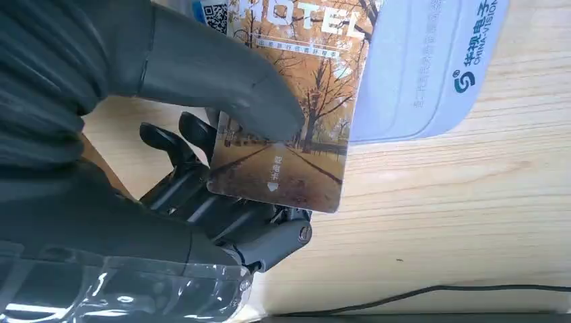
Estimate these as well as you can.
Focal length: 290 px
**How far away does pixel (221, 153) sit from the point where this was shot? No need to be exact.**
0.12m

